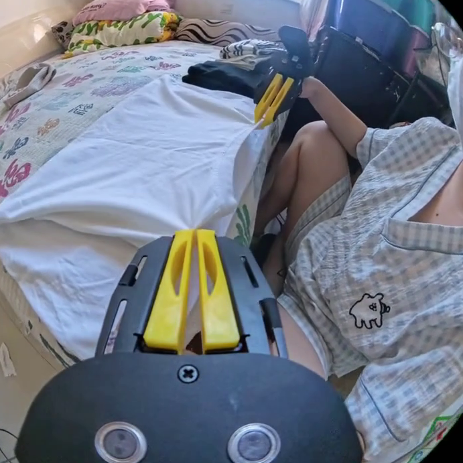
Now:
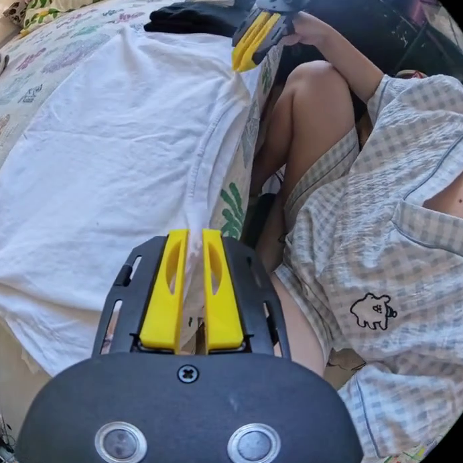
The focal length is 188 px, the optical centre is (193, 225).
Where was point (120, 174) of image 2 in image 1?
[164, 176]
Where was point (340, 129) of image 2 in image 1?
[336, 174]
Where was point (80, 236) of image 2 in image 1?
[123, 213]
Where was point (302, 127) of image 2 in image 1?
[304, 171]
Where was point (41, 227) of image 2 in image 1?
[83, 205]
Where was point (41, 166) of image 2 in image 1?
[88, 161]
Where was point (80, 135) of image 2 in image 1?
[128, 145]
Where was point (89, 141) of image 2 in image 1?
[137, 150]
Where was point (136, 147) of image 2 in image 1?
[178, 159]
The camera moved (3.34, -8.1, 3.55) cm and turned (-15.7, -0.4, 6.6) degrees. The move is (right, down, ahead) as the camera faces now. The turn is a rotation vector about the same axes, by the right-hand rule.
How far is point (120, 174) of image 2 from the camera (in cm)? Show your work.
Match in image 1: (164, 176)
Lens distortion: small
With the camera's turn undone = (164, 176) rotated by (15.7, 0.4, -6.6) degrees = (153, 120)
Shift in y = 120 - 174 = -54 px
Pixels from centre = 120 - 225 = -105 px
Depth = (focal length * move down - pixels from centre * move ahead) / shift = (188 * (-8.1) - (-105) * 3.55) / (-54) = (-1522.8 - (-372.75)) / (-54) = -1150.05 / (-54) = 21.3 cm
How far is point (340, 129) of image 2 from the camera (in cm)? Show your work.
Match in image 1: (336, 174)
Lens distortion: too large to triangulate
Depth by eye ~ 32.4 cm
